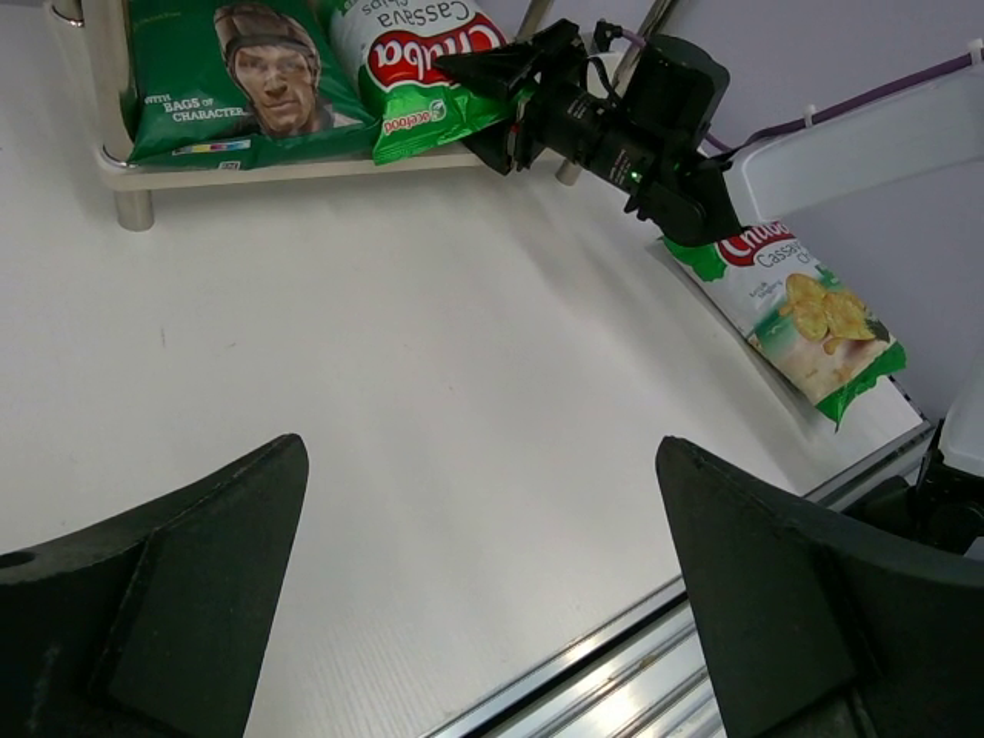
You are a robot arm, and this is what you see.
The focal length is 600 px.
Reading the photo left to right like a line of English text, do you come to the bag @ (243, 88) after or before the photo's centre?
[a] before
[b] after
[a] before
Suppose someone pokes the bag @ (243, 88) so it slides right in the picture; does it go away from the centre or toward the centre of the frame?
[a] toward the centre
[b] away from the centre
[a] toward the centre
